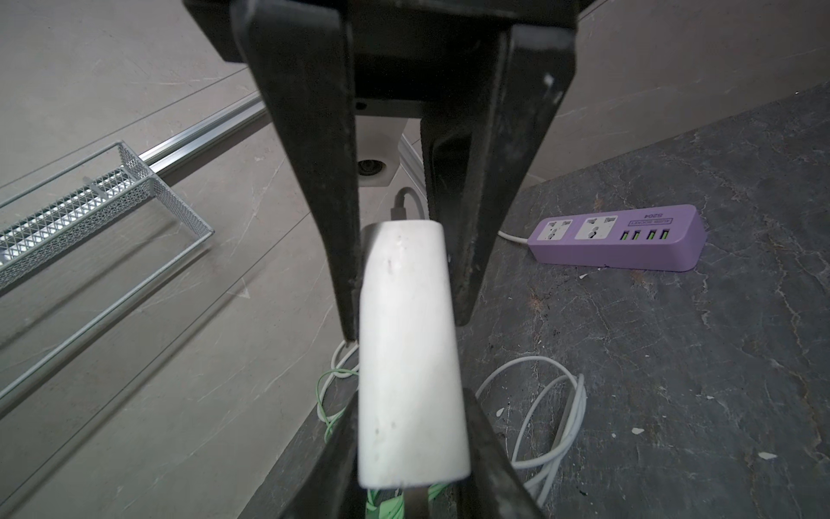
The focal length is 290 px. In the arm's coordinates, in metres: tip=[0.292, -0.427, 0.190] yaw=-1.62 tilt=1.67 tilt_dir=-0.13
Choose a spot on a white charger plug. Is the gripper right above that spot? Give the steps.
White charger plug: pixel (409, 368)
Spot straight below the gripper: below the image
Error right in the image ≈ 0.019 m
Error up in the image ≈ -0.016 m (as if seen from straight overhead; perspective puts the point's pixel above the landing spot)
Image right, in the arm's axes = (cos(yaw), sin(yaw)) = (cos(-1.62), sin(-1.62)) = (-0.049, -0.999)
Image up, in the arm's axes = (-sin(yaw), cos(yaw)) = (0.999, -0.049)
Move = error right × image right + error up × image up = 0.019 × (-0.049, -0.999) + (-0.016) × (0.999, -0.049) = (-0.017, -0.018) m
New position = tip + move = (0.292, -0.427) + (-0.017, -0.018) = (0.275, -0.445) m
Length of the move = √((-0.017)² + (-0.018)²) = 0.025 m
Lined up (within 0.02 m)? 0.025 ≥ 0.02, so no
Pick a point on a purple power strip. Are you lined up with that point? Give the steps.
Purple power strip: pixel (619, 238)
Spot straight below the gripper: below the image
Error right in the image ≈ 0.155 m
Error up in the image ≈ 0.192 m
Image right, in the arm's axes = (cos(yaw), sin(yaw)) = (cos(-1.62), sin(-1.62)) = (-0.049, -0.999)
Image up, in the arm's axes = (-sin(yaw), cos(yaw)) = (0.999, -0.049)
Move = error right × image right + error up × image up = 0.155 × (-0.049, -0.999) + 0.192 × (0.999, -0.049) = (0.184, -0.164) m
New position = tip + move = (0.292, -0.427) + (0.184, -0.164) = (0.476, -0.591) m
Length of the move = √(0.184² + (-0.164)²) = 0.246 m
Lined up (within 0.02 m)? 0.246 ≥ 0.02, so no
